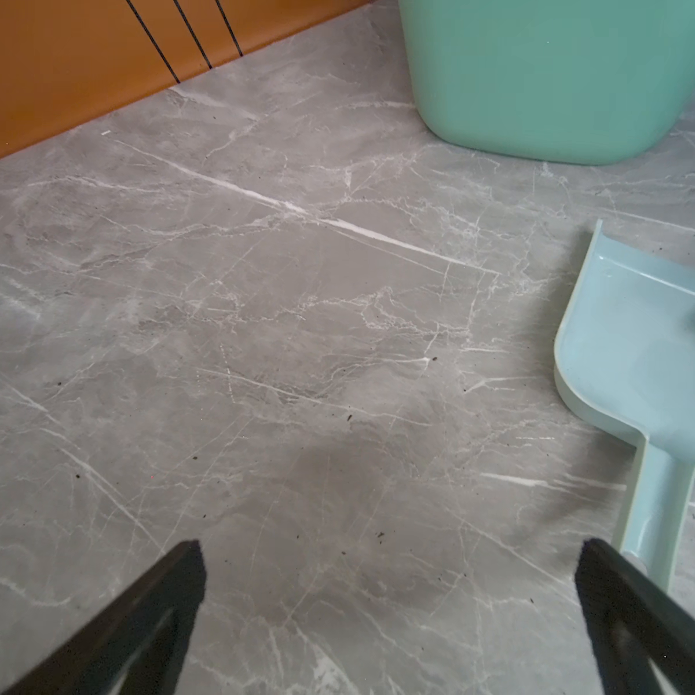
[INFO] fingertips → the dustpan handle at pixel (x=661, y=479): 0.155 metres
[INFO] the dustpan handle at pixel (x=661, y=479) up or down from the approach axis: down
